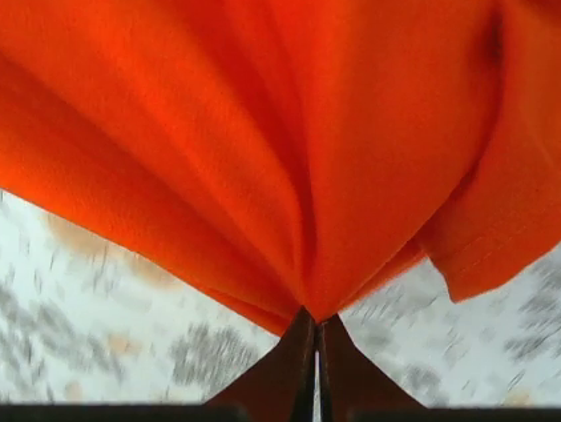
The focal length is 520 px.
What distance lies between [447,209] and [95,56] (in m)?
0.130

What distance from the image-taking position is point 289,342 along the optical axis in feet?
0.358

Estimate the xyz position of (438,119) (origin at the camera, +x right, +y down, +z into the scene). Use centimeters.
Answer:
(5.1, -3.0, 16.8)

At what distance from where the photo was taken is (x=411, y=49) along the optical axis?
165mm

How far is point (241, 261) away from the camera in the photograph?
0.172 meters

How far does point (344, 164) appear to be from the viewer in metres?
0.167

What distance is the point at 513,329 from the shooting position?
221mm

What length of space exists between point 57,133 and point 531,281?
0.628ft

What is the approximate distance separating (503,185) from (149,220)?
12.1cm

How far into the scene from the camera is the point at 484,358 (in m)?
0.232

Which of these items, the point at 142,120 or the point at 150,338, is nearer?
the point at 142,120

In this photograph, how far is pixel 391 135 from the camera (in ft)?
0.549

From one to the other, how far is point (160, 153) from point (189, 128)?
14 millimetres

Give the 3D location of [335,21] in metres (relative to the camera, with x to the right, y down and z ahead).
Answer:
(0.017, -0.057, 0.162)

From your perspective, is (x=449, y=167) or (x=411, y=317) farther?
(x=411, y=317)

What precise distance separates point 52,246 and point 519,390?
0.247 meters

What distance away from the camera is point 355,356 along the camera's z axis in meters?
0.101

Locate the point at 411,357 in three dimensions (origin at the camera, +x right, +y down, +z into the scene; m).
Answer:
(0.063, 0.070, 0.244)

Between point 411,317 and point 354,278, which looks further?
point 411,317

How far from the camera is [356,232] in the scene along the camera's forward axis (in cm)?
16.2

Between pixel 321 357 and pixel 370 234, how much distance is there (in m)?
0.067

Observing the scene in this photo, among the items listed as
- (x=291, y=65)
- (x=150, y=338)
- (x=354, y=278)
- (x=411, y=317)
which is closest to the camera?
(x=354, y=278)

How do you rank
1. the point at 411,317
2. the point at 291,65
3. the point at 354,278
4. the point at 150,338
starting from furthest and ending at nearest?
the point at 150,338
the point at 411,317
the point at 291,65
the point at 354,278
